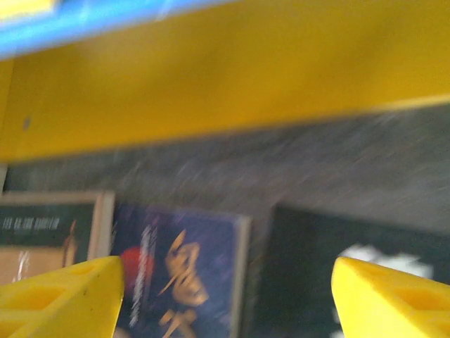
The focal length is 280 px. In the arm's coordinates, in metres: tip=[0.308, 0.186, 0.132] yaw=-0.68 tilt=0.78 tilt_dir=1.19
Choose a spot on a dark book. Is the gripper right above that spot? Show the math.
Dark book: pixel (308, 239)
Where the gripper would land: (269, 258)
Error right in the picture ≈ 0.026 m
Error up in the picture ≈ 0.012 m
Picture right, in the arm's axes = (cos(yaw), sin(yaw)) = (cos(-0.68), sin(-0.68)) = (0.778, -0.629)
Picture up, in the arm's axes = (-sin(yaw), cos(yaw)) = (0.629, 0.778)
Move = error right × picture right + error up × picture up = 0.026 × (0.778, -0.629) + 0.012 × (0.629, 0.778) = (0.028, -0.007) m
New position = tip + move = (0.308, 0.186) + (0.028, -0.007) = (0.336, 0.179) m
Length of the move = √(0.028² + (-0.007)²) = 0.029 m
Lined up (within 0.02 m)? 0.029 ≥ 0.02, so no
